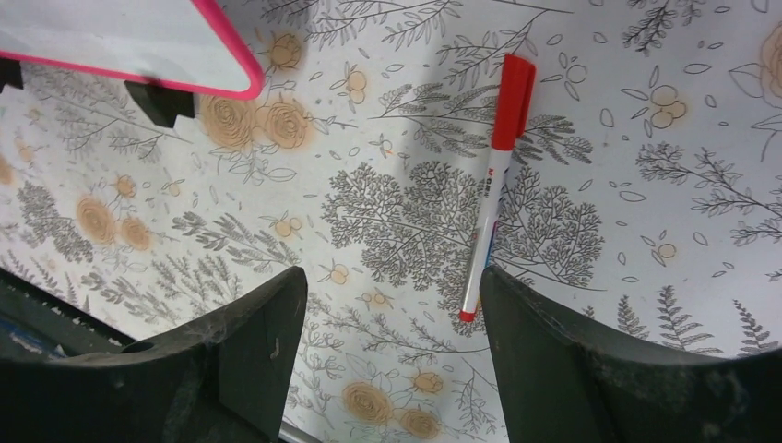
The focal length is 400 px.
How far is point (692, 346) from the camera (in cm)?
20.1
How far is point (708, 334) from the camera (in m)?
0.196
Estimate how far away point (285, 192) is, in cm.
24.9
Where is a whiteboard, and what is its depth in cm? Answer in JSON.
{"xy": [167, 41], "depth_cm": 17.9}
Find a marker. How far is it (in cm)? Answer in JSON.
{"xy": [516, 82], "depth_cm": 17.6}
